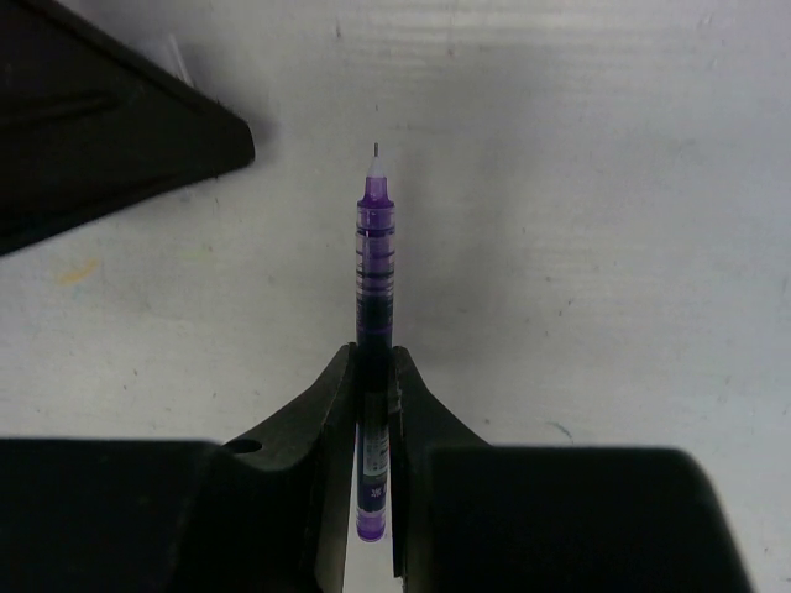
> Measure longest side of the purple pen.
12.4 cm
> What's the distance to the purple pen from the camera position?
11.6 cm
